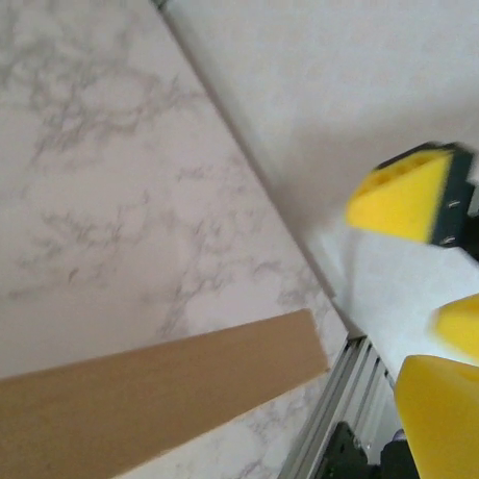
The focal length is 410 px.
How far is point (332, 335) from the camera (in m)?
0.668
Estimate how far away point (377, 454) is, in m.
0.618
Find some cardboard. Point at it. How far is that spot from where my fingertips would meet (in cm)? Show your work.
Where the fingertips would meet: at (192, 375), depth: about 9.5 cm
Cardboard: at (68, 427), depth: about 16.2 cm
Forward = object depth - fingertip depth = 16.2 - 9.5 = 6.7 cm
Right of the fingertips: about -4.9 cm
Down from the fingertips: about 4.2 cm
Distance = sqrt(forward^2 + right^2 + down^2) = sqrt(6.7^2 + (-4.9)^2 + 4.2^2) = 9.3 cm
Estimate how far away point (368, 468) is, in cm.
48.8
